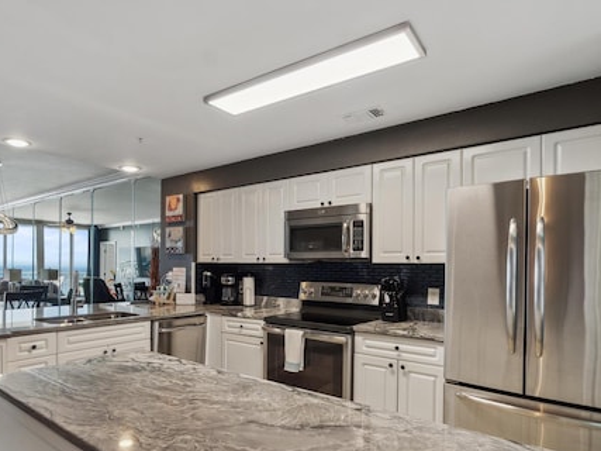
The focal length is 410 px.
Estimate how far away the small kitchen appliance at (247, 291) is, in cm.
421.9
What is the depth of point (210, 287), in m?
4.453
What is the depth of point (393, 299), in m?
3.094
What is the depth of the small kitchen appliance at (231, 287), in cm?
429.1
